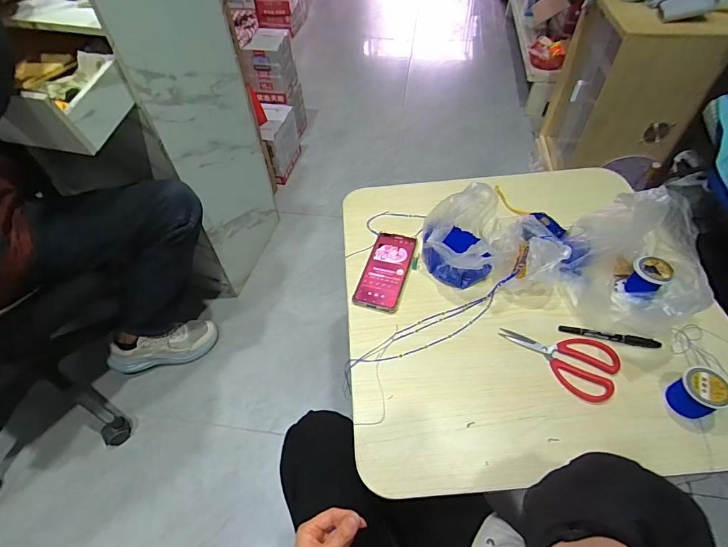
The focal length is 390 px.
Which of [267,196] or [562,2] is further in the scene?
[562,2]

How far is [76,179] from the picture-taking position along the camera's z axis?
3.293ft

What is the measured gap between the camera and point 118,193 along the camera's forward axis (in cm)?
78.1

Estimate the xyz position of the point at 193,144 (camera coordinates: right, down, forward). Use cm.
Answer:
(-40.3, -30.5, 93.6)

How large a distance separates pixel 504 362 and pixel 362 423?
23.1cm

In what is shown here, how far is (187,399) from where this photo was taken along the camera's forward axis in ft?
3.583

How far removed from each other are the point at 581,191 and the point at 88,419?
1.260 metres

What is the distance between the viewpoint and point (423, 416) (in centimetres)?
54.3

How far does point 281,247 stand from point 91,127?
2.586ft

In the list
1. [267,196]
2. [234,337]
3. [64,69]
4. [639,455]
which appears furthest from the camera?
[267,196]

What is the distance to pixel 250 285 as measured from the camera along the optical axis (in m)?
1.336

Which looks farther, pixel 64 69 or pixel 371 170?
pixel 371 170

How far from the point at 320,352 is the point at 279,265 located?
390 mm

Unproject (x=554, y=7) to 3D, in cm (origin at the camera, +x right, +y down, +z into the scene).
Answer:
(90.8, -126.6, 187.9)

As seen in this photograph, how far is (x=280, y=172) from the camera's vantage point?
1.556 meters

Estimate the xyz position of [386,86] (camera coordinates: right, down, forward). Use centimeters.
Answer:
(12.0, -98.2, 207.2)

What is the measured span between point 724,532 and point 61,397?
1600 mm

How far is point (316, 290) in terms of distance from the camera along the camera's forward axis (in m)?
1.315

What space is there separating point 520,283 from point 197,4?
0.871 meters

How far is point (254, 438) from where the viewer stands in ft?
3.350

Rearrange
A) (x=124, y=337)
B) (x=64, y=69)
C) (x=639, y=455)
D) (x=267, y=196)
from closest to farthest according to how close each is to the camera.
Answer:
1. (x=639, y=455)
2. (x=64, y=69)
3. (x=124, y=337)
4. (x=267, y=196)

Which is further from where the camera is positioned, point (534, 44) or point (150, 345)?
point (534, 44)

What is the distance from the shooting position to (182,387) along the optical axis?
1.113 meters
